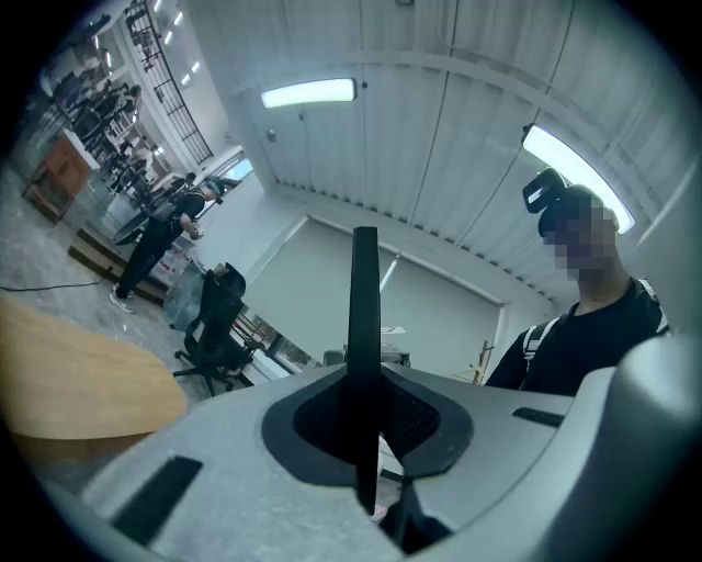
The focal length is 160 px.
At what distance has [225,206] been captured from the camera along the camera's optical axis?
2450 mm

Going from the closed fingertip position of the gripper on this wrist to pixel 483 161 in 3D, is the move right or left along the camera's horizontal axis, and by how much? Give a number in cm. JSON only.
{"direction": "right", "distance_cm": 98.6}

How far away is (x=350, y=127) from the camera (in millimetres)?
1222

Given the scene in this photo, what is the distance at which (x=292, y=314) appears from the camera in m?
1.80

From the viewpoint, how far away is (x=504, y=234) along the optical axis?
4.263ft

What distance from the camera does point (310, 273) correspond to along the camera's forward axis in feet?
6.47

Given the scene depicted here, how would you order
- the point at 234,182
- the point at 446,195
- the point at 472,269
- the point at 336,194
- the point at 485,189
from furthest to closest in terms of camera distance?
the point at 234,182
the point at 336,194
the point at 472,269
the point at 446,195
the point at 485,189

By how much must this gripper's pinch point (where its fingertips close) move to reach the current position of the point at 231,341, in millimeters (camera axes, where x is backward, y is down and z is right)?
(-871, 379, -876)

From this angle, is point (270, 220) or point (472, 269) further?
point (270, 220)

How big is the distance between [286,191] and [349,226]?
4.396 feet

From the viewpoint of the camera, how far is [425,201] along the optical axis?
1.57 meters

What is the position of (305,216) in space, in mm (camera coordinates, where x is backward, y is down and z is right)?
(-2243, -927, -703)

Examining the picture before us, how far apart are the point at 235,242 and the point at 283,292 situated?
118.7 cm

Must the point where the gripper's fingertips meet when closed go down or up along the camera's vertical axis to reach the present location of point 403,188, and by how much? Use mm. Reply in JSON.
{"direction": "up", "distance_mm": 1025}

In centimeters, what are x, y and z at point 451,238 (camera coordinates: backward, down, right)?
(-178.4, -50.7, 115.7)

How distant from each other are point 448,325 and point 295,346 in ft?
5.70

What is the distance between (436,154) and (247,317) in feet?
8.49

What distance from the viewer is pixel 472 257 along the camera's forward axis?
1.75 m

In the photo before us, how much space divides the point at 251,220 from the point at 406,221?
2.29 metres

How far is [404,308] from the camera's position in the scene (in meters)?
1.78

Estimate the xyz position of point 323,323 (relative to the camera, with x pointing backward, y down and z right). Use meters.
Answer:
(-1.754, 0.460, -0.341)

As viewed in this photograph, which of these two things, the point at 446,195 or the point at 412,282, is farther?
the point at 412,282

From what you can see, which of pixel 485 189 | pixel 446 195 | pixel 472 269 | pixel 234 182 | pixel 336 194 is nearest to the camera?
pixel 485 189

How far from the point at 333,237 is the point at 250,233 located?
126.9 centimetres

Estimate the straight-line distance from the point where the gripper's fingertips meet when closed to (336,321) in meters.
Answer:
1.70

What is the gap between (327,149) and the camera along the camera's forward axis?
1560 mm
